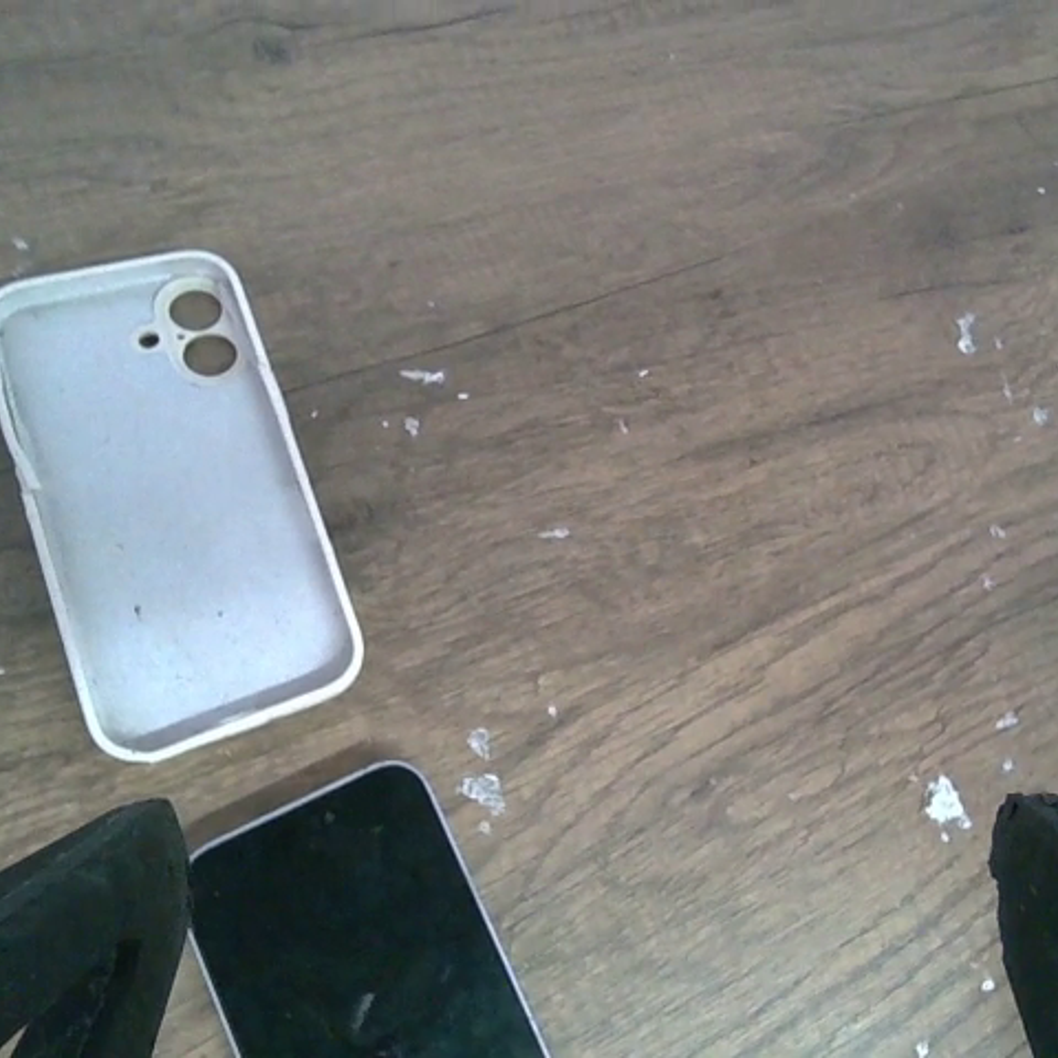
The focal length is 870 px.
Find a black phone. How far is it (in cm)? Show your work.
Position in the image: (344, 942)
Opposite edges: (224, 1016), (479, 902)
Size in the image = √((479 − 224)² + (1016 − 902)²) = 279 px
Real size ≈ 7.0 cm
Depth = focal length × real size / size in the image = 870 × 7.0 / 279 = 21.8 cm
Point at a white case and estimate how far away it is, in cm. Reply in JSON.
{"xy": [203, 611], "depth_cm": 25.3}
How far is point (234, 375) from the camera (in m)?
0.276
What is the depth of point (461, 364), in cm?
30.4
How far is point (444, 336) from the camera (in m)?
0.306
